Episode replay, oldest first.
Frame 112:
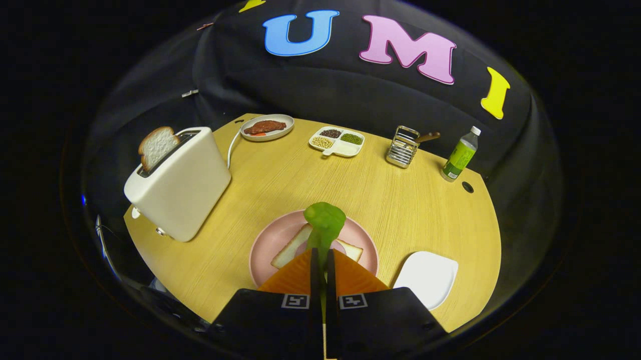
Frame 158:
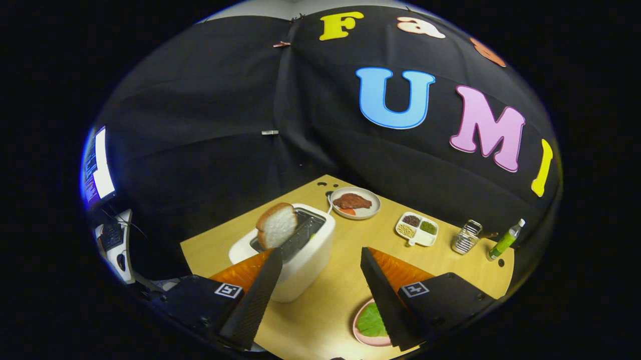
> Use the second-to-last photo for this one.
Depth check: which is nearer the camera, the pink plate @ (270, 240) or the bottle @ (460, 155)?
The nearer one is the pink plate.
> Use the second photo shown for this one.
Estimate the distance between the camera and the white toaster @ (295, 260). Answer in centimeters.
Estimated at 22.2 centimeters.
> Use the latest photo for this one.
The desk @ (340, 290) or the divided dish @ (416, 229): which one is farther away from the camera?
Farther: the divided dish
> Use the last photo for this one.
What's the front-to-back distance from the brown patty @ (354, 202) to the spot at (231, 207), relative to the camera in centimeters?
Just about 22.0 centimeters.
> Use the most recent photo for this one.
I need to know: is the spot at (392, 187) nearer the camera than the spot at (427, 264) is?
no
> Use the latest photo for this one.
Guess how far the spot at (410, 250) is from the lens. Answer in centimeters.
43.0 centimeters or so.
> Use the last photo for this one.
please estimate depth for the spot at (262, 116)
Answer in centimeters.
The depth is 79.9 centimeters.
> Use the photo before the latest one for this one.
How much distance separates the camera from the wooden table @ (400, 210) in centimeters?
About 33.6 centimeters from the camera.
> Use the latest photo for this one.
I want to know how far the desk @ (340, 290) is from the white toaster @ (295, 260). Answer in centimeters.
~19.4 centimeters
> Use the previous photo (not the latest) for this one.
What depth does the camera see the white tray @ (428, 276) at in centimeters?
Close to 21.4 centimeters.
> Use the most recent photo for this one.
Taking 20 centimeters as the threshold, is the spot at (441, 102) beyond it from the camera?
yes
